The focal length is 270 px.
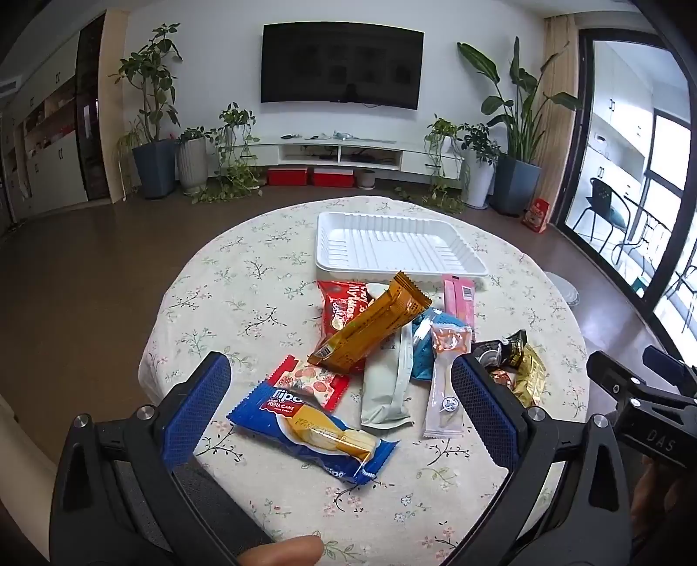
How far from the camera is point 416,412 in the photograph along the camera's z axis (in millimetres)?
232

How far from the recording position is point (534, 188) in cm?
190.9

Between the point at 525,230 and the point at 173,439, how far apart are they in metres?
2.50

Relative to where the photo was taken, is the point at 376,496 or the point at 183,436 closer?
the point at 183,436

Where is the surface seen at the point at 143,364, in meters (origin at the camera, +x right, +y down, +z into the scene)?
(-0.266, 0.116, 0.281)

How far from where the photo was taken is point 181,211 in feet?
5.81

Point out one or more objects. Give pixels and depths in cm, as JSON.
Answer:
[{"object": "floral cloth", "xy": [244, 278], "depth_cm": 38.8}, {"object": "blue roll-cake packet", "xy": [311, 433], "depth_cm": 18.8}, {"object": "white ribbed plastic tray", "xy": [398, 248], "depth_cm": 48.3}]

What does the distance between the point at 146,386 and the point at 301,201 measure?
1770 mm

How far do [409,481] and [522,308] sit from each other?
1.077ft

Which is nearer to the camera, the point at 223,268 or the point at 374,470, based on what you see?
the point at 374,470

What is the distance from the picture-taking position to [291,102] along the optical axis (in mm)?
1908

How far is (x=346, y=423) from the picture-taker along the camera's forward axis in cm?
22.3

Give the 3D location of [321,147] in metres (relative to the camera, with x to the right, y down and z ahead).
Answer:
(-0.153, -1.106, 2.091)

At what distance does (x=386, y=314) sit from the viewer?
227 millimetres

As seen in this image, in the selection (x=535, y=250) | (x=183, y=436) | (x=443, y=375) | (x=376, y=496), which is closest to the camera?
(x=183, y=436)

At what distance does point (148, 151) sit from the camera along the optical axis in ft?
5.54

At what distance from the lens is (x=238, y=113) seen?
1.76 m

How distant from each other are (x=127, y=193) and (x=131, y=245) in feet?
4.21
